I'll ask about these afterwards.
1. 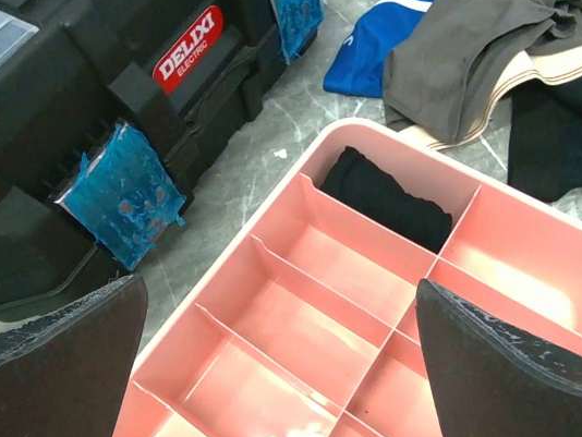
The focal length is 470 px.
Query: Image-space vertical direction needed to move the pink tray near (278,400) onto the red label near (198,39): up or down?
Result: up
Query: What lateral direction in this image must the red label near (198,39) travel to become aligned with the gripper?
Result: right
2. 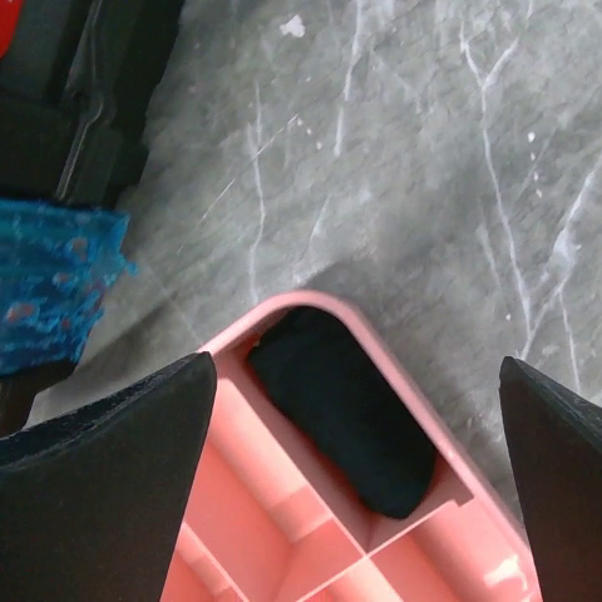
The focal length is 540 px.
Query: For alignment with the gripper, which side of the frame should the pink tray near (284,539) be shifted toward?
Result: right
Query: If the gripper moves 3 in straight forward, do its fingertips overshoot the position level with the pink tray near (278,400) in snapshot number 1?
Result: yes
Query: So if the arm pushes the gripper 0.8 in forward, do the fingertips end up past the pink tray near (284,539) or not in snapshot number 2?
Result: yes
